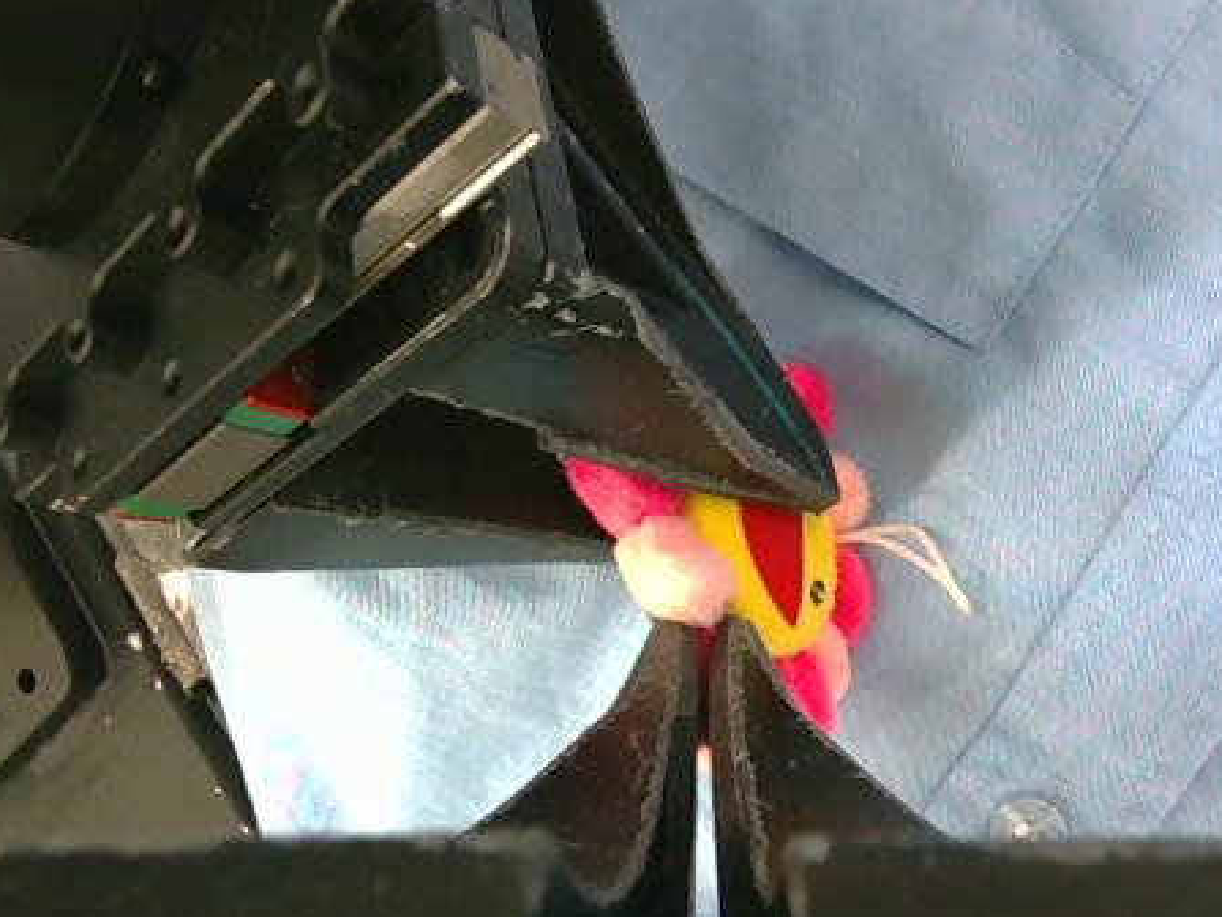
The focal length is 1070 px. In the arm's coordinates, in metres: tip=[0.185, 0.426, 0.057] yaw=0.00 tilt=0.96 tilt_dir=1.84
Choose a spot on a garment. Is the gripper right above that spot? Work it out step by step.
Garment: pixel (1040, 126)
Going straight down, the gripper lands at: (792, 626)
Offset right in the picture ≈ 0.044 m
Offset up in the picture ≈ 0.080 m
Picture right, in the arm's axes = (cos(yaw), sin(yaw)) = (cos(0.00), sin(0.00)) = (1.000, 0.000)
Picture up, in the arm's axes = (-sin(yaw), cos(yaw)) = (0.000, 1.000)
Move = offset right × picture right + offset up × picture up = 0.044 × (1.000, 0.000) + 0.080 × (0.000, 1.000) = (0.044, 0.080) m
Target = tip + move = (0.185, 0.426) + (0.044, 0.080) = (0.229, 0.506) m
Distance to move = √(0.044² + 0.080²) = 0.091 m
Lined up (within 0.02 m)? 0.091 ≥ 0.02, so no
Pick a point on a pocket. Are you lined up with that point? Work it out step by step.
Pocket: pixel (896, 45)
Going straight down, the gripper lands at: (792, 626)
Offset right in the picture ≈ 0.021 m
Offset up in the picture ≈ 0.098 m
Picture right, in the arm's axes = (cos(yaw), sin(yaw)) = (cos(0.00), sin(0.00)) = (1.000, 0.000)
Picture up, in the arm's axes = (-sin(yaw), cos(yaw)) = (0.000, 1.000)
Move = offset right × picture right + offset up × picture up = 0.021 × (1.000, 0.000) + 0.098 × (0.000, 1.000) = (0.021, 0.098) m
Target = tip + move = (0.185, 0.426) + (0.021, 0.098) = (0.206, 0.524) m
Distance to move = √(0.021² + 0.098²) = 0.100 m
Lined up (within 0.02 m)? 0.100 ≥ 0.02, so no
